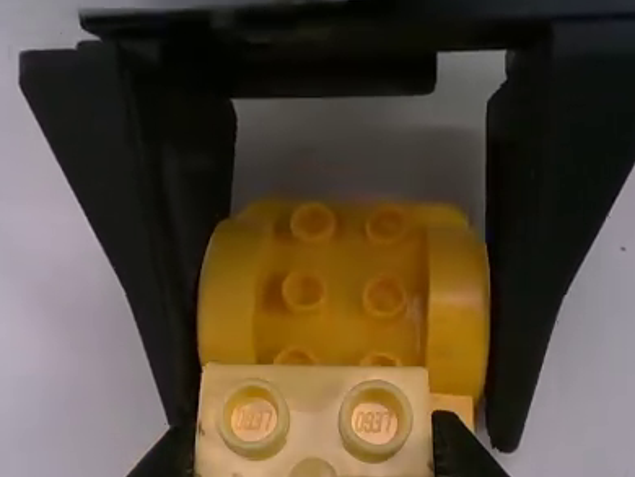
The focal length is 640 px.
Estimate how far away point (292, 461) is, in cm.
8.5
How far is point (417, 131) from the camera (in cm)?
17.5
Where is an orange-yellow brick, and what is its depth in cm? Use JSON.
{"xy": [308, 282], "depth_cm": 12.2}
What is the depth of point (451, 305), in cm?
11.2
